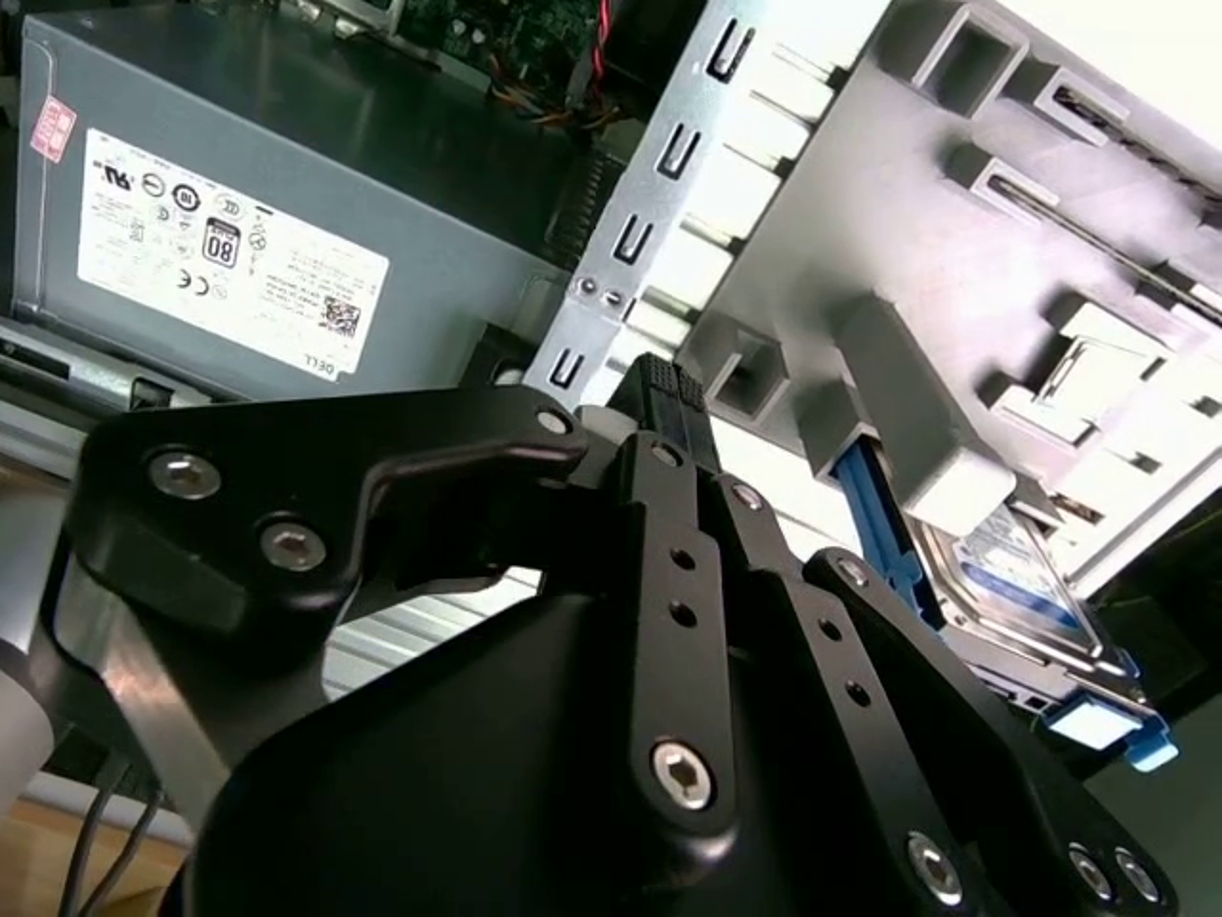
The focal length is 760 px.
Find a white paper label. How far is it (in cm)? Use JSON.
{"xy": [180, 243], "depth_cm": 19.8}
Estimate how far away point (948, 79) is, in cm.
29.1
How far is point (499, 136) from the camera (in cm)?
26.6
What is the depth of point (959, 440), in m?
0.240
